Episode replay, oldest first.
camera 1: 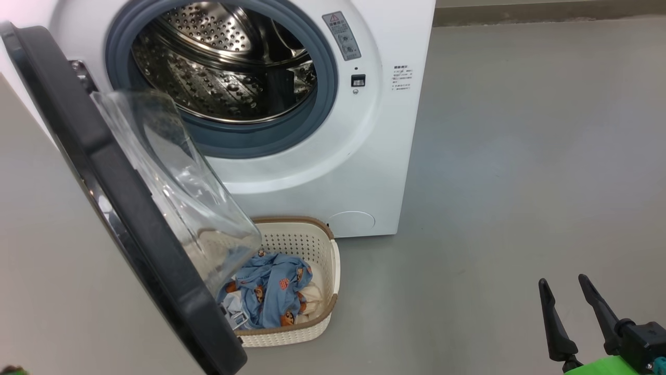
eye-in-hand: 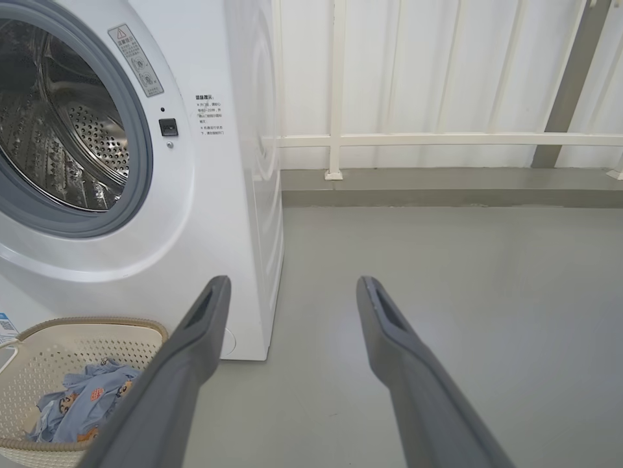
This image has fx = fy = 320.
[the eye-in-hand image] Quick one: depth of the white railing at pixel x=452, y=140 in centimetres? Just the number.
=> 117.4
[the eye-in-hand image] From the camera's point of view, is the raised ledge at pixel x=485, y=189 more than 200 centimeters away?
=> No
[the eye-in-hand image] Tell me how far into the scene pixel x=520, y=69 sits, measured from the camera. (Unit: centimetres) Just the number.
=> 111.9
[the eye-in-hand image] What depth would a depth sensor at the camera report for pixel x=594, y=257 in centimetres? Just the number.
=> 90.9
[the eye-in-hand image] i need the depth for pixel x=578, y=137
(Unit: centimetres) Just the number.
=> 116.8
